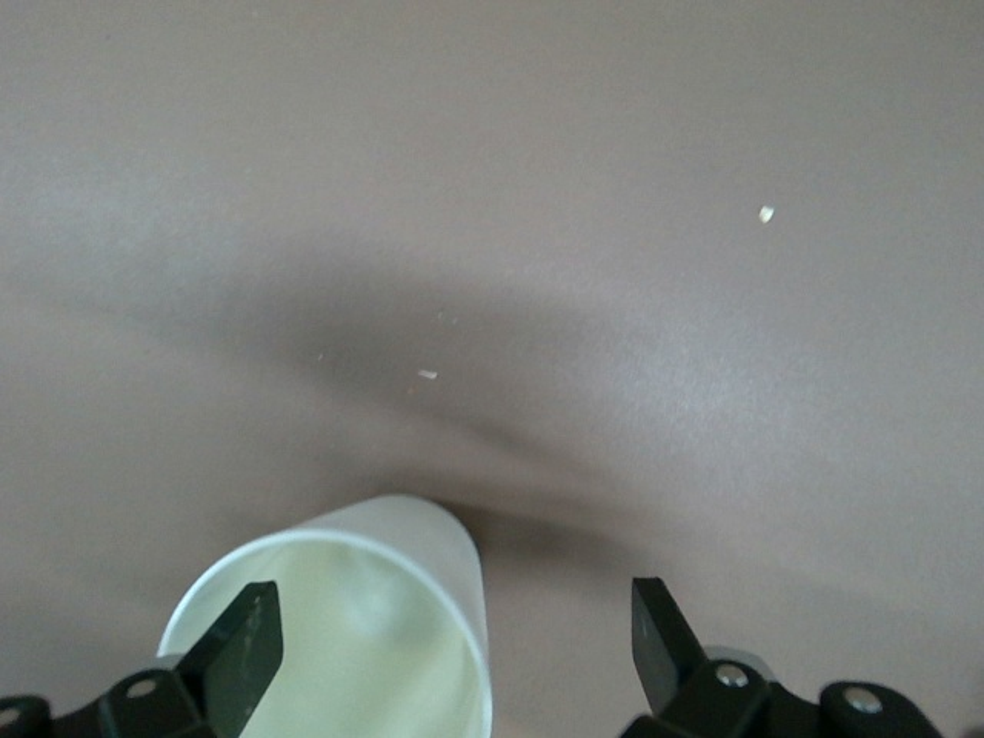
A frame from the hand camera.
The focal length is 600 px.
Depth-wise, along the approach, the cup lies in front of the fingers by 0.044 m.
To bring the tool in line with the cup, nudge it left.
